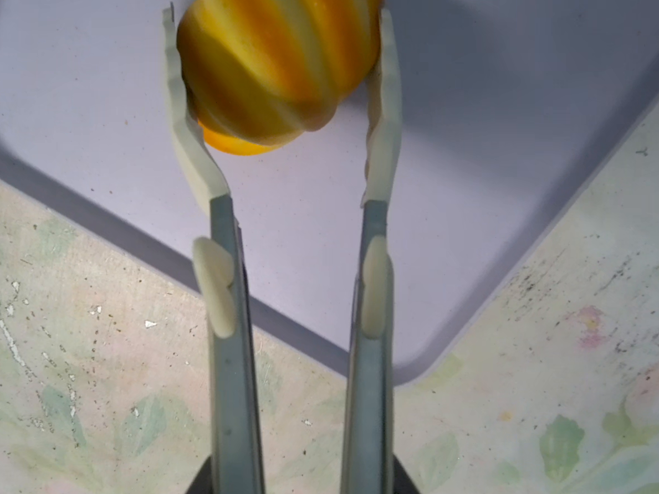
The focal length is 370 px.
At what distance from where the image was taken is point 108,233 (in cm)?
18.4

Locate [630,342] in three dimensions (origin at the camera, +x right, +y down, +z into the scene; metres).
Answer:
(0.173, 0.052, 0.233)

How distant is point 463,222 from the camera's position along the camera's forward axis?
200 millimetres

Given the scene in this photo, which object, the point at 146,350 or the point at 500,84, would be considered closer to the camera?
the point at 500,84

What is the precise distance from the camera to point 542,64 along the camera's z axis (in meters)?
0.180

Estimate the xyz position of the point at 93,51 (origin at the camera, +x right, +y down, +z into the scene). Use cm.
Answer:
(-10.7, -8.3, 16.3)

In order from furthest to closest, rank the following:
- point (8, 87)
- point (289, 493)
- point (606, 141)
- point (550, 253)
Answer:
point (289, 493) > point (550, 253) > point (606, 141) > point (8, 87)

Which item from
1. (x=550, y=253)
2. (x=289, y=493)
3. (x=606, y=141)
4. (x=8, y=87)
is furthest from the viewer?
(x=289, y=493)

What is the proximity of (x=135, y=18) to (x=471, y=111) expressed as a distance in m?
0.157

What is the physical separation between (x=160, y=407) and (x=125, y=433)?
0.034 metres

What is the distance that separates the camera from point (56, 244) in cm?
19.2

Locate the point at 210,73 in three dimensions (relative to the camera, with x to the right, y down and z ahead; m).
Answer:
(-0.038, -0.051, 0.118)

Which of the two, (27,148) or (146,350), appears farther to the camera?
(146,350)

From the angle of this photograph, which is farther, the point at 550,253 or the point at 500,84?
the point at 550,253

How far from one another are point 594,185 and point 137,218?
0.766 feet

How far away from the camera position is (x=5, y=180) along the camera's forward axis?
0.166 metres

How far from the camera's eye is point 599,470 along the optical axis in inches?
10.36

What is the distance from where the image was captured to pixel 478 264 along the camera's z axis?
208mm

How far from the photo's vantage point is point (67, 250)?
0.193 m

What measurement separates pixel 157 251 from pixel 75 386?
109mm

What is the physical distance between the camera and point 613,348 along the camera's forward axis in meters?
0.233

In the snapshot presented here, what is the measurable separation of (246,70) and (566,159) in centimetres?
16.0

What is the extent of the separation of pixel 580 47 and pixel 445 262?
0.348 ft
